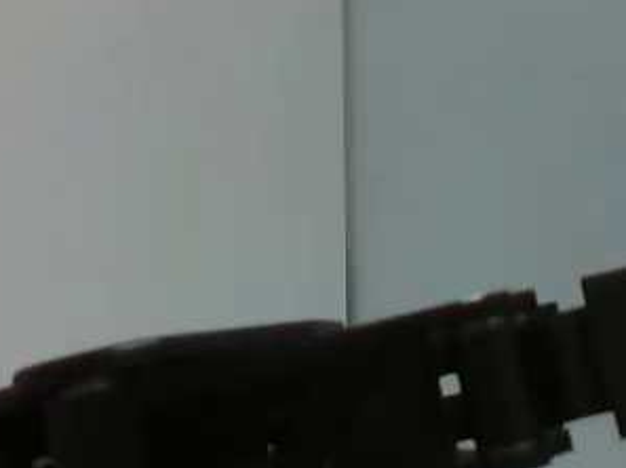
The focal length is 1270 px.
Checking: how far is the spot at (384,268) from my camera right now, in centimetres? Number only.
81.5
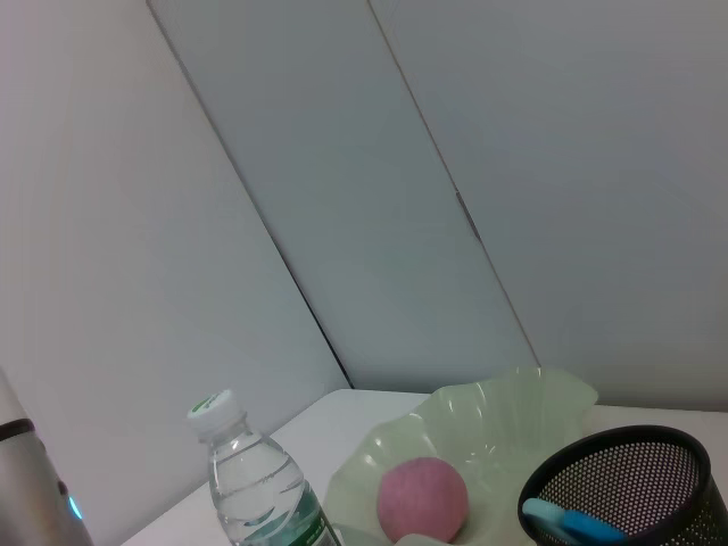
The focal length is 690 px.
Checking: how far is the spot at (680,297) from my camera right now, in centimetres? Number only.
48.4
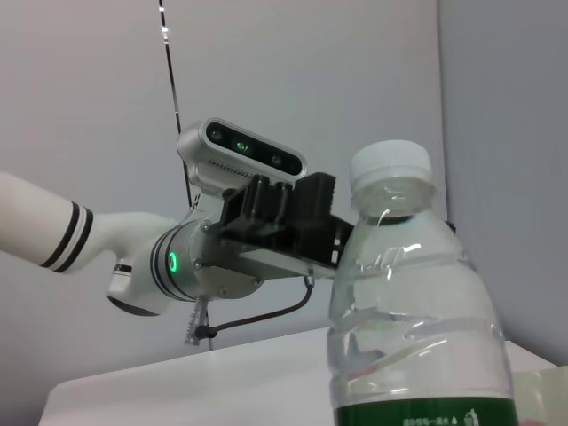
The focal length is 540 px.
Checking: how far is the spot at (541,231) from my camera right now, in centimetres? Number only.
67.5
